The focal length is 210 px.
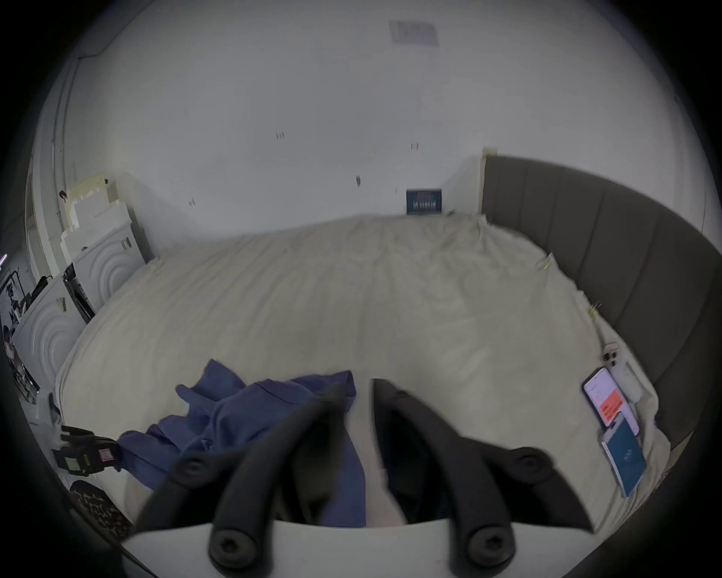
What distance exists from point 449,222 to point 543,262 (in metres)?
0.409

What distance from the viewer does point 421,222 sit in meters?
0.799

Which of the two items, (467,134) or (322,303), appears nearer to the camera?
(322,303)

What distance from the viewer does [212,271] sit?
2.131 ft

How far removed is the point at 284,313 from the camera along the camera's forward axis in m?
0.428

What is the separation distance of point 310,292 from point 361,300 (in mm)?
127

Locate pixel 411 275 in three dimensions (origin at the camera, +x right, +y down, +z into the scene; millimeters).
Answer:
(117, -34, 494)

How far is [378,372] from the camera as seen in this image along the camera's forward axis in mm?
299

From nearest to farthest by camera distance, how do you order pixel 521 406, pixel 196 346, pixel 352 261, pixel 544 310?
pixel 521 406, pixel 544 310, pixel 196 346, pixel 352 261

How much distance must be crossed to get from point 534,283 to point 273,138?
1.145 meters

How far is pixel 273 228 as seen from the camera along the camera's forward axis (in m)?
1.045

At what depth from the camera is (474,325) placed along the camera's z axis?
34.0cm

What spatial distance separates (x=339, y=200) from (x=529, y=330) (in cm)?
92.8

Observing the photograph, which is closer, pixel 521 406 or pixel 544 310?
pixel 521 406

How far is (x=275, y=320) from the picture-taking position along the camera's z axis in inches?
16.30

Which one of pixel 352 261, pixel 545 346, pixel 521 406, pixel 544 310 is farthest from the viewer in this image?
pixel 352 261

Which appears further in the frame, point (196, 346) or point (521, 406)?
point (196, 346)

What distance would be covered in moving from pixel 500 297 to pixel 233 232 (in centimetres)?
126.7

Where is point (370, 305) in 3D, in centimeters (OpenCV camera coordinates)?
(1.9, 3.2, 42.3)

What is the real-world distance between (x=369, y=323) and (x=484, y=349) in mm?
206

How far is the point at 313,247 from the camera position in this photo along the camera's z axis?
70.2 centimetres

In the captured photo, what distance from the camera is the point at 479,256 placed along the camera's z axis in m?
0.524

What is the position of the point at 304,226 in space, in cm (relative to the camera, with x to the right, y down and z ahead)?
(-26.4, -29.0, 93.5)
